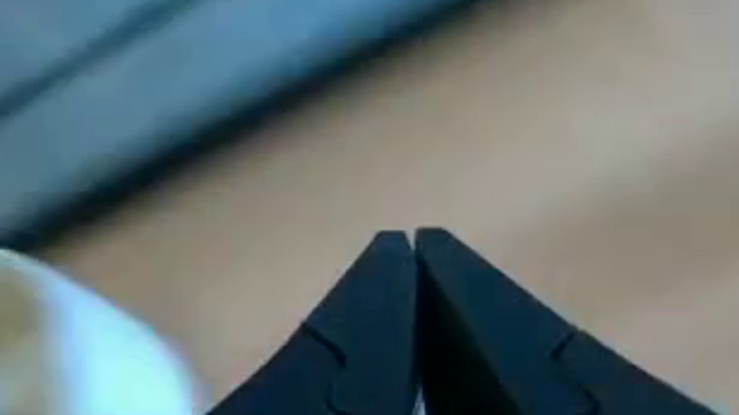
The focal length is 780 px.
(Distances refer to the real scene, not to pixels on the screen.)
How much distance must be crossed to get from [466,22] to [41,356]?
218mm

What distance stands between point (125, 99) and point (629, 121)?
150.0 centimetres

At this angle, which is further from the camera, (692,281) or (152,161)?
(152,161)

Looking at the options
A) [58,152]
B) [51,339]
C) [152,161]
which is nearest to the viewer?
[51,339]

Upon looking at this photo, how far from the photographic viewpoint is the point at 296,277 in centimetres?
31.7

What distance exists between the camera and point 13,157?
1.696 m

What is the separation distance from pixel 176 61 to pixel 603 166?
1.473m

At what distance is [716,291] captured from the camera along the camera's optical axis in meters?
0.260

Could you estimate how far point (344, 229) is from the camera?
0.319 meters

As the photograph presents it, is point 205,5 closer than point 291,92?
No

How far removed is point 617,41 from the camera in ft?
1.021

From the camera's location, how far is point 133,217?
36.4 centimetres

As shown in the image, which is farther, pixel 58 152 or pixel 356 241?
pixel 58 152

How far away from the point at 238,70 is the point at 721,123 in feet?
4.472

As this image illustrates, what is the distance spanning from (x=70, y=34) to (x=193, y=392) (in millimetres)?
1722

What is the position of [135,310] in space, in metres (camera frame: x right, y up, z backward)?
(-0.103, -0.045, -0.340)

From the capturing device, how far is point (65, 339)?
0.246 meters

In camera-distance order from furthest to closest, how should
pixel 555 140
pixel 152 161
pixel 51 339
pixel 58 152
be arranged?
pixel 58 152 → pixel 152 161 → pixel 555 140 → pixel 51 339

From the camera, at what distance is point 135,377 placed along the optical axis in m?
0.275

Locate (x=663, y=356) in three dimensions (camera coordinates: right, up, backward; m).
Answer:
(0.092, -0.046, -0.257)

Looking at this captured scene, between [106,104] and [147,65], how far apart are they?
12.3cm

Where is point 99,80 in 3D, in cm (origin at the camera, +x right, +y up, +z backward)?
(-61.4, 28.8, -170.6)

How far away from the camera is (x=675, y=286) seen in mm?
265
